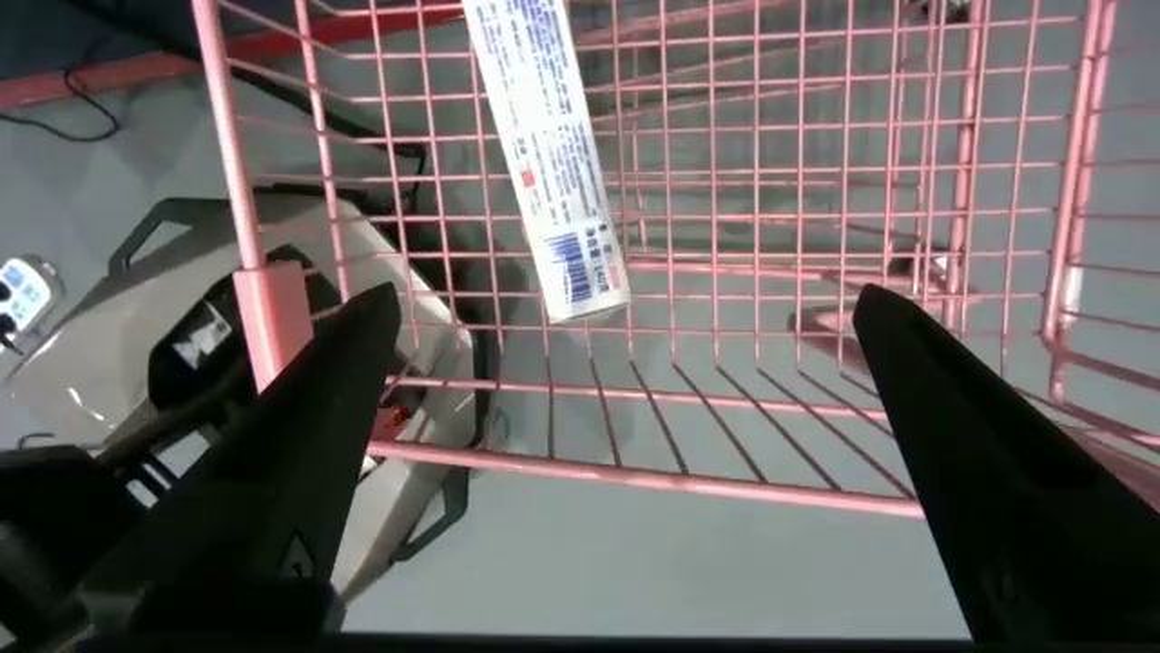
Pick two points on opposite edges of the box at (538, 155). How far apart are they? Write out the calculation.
True span ≈ 4.0 cm
Endpoints: (505, 163), (594, 143)
Span in pixels = √((594 - 505)² + (163 - 143)²) = 91 px
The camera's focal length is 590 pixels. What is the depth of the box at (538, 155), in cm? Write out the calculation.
Distance = focal length · true span / span in pixels = 590 · 4.0 / 91 = 25.9 cm
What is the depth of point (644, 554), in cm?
106.4
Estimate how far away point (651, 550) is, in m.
1.059
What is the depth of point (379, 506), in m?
0.814
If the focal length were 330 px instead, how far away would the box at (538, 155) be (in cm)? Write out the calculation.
Distance = focal length · true span / span in pixels = 330 · 4.0 / 91 = 14.5 cm
